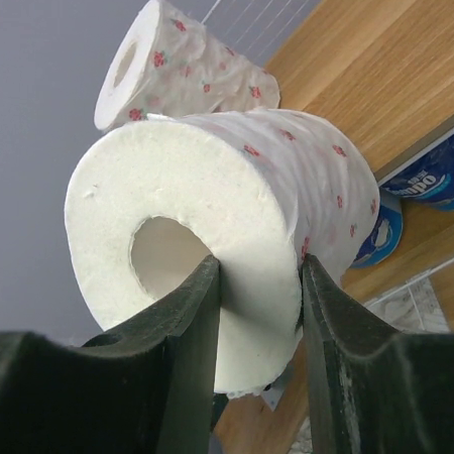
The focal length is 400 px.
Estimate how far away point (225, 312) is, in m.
0.143
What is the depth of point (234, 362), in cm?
14.7
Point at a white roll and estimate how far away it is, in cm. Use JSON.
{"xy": [260, 187], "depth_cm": 12.5}
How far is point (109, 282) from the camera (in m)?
0.163
